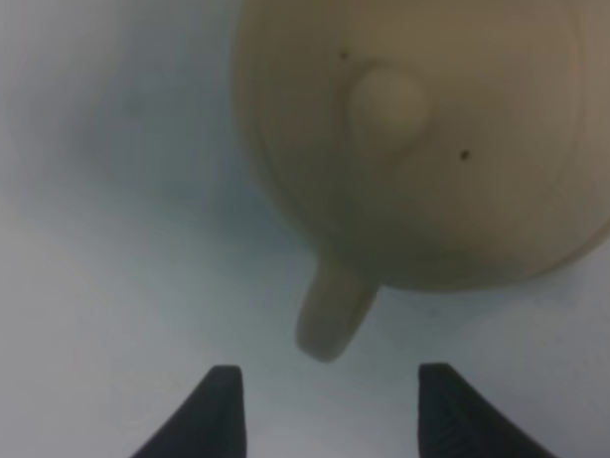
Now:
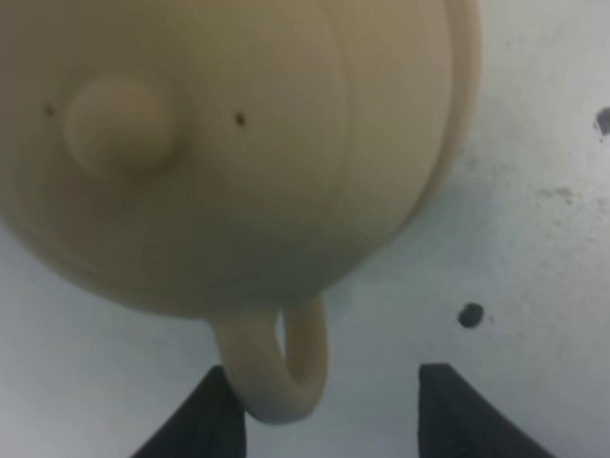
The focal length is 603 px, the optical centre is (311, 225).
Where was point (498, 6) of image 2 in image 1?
out of view
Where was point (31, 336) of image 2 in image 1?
[274, 358]
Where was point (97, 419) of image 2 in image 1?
[326, 438]
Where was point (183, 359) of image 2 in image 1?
[404, 386]
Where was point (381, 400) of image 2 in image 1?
[605, 441]
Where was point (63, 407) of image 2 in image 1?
[297, 425]
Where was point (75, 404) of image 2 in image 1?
[307, 422]
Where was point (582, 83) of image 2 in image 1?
out of view
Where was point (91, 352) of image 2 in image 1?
[323, 375]
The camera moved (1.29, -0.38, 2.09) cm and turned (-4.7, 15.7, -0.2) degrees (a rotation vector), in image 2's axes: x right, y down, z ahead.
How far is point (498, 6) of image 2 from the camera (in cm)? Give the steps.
Match in image 1: out of view, so can't triangulate
Depth by eye ≈ 13.7 cm
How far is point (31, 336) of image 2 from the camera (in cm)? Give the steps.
Match in image 1: (274, 358)
Lens distortion: small
With the camera's turn undone = (274, 358) rotated by (4.7, -15.7, 0.2) degrees = (102, 312)
Disparity in x = 102 − 31 = 71 px
Pixels from centre = 102 − 311 = -209 px
Depth = (focal length × move right − pixels from centre × move ahead) ÷ disparity = (603 × 1.29 − (-209) × 2.09) ÷ 71 = (777.87 − (-436.81)) ÷ 71 = 1214.68 ÷ 71 = 17.1 cm
